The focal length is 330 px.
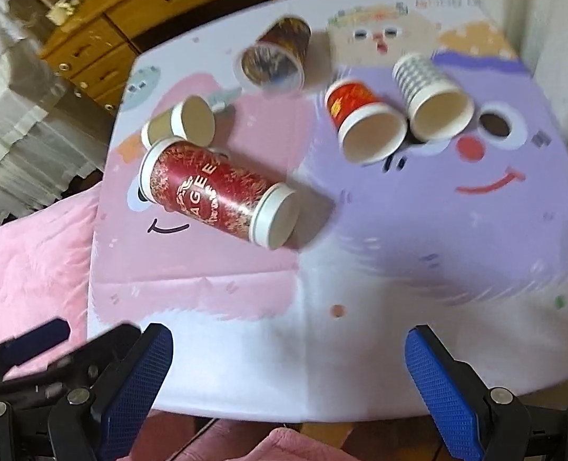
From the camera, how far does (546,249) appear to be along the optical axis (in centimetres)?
30.6

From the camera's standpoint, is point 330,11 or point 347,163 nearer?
point 347,163

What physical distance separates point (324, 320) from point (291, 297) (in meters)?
0.048

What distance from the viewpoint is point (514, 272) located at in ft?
1.022

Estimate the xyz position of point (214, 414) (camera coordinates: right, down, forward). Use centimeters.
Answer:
(-8.7, 22.8, 35.0)

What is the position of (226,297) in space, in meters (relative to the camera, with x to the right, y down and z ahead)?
(-0.071, 0.083, 0.395)

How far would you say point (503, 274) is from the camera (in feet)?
1.032

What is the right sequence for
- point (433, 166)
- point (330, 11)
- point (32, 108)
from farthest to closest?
point (32, 108), point (330, 11), point (433, 166)

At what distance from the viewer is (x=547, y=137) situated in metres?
0.347

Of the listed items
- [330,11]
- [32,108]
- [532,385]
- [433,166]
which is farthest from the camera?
[32,108]

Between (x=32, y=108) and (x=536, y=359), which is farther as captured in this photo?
(x=32, y=108)

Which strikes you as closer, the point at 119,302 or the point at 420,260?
the point at 420,260

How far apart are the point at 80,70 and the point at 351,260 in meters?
1.492

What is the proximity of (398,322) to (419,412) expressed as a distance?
0.107m

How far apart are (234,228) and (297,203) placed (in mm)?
78

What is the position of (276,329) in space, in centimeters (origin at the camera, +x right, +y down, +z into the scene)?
(-0.9, 11.5, 36.7)

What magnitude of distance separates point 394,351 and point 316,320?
0.096 m

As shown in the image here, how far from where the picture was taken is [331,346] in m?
0.344

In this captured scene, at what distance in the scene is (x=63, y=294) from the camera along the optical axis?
68.0 centimetres

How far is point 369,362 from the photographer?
12.85 inches

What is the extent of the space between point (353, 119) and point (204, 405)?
389mm

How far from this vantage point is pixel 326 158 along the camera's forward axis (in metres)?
0.424

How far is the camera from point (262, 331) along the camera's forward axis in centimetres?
37.0
